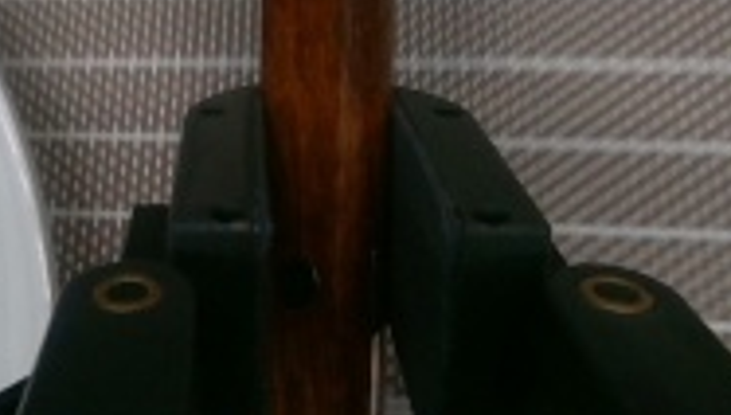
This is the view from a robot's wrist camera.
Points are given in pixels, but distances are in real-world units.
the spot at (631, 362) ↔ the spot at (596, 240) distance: 64 mm
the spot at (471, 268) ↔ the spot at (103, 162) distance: 76 mm
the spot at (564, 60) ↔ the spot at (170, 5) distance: 64 mm
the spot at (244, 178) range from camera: 82 mm
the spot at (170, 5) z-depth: 137 mm
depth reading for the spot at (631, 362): 68 mm
